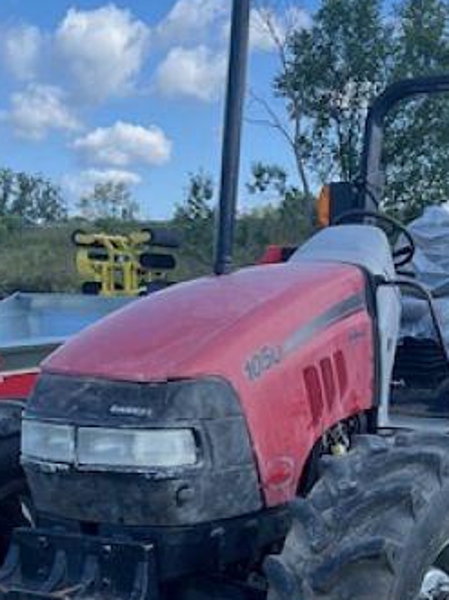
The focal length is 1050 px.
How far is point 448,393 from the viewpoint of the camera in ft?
12.8

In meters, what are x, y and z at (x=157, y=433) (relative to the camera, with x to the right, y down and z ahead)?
(-0.16, 0.31, 2.43)

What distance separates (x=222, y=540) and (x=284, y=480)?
9.3 inches

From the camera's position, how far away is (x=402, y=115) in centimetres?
1719

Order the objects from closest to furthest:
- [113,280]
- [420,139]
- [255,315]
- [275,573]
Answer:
[275,573] < [255,315] < [113,280] < [420,139]

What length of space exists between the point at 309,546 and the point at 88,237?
22.1 ft

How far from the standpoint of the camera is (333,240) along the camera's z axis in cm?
340

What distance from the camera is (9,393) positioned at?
4.93m

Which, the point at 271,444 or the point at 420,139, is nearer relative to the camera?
the point at 271,444

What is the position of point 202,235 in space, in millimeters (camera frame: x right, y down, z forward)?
(-548, -1631, 27652)

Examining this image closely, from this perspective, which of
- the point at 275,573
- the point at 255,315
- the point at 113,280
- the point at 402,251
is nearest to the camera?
the point at 275,573

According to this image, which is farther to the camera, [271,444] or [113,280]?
[113,280]

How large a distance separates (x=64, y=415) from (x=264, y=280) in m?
0.70

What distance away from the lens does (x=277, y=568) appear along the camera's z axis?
224 cm

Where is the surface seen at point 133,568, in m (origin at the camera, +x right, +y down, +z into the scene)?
(-0.21, 0.63, 2.44)

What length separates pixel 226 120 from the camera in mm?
3312

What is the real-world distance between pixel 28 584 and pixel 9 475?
1.87 ft

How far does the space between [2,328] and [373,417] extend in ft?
12.7

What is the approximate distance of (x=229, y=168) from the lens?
332 cm

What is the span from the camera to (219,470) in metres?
2.48

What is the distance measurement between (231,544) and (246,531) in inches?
2.1

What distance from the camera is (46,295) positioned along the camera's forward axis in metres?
7.05

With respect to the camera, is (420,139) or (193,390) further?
(420,139)
